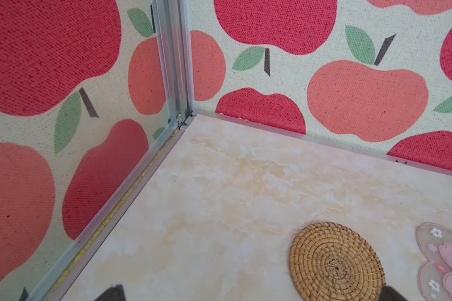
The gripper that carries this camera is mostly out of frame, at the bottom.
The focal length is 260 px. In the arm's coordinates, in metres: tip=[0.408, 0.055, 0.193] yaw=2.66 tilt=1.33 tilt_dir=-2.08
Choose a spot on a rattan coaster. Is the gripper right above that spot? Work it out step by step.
Rattan coaster: at (336, 273)
Going straight down, the gripper lands: below the image
Error right in the image ~ 0.111 m
Error up in the image ~ 0.097 m
Image right, in the arm's axes = (cos(yaw), sin(yaw)) = (cos(2.66), sin(2.66)) = (-0.886, 0.463)
Image up, in the arm's axes = (-sin(yaw), cos(yaw)) = (-0.463, -0.886)
Move = error right * image right + error up * image up = 0.111 * (-0.886, 0.463) + 0.097 * (-0.463, -0.886) = (-0.143, -0.035) m
New position = tip + move = (0.408, 0.055) + (-0.143, -0.035) = (0.265, 0.020) m
Length of the move = sqrt((-0.143)**2 + (-0.035)**2) = 0.147 m
Lined up (within 0.02 m)? 0.147 >= 0.02, so no
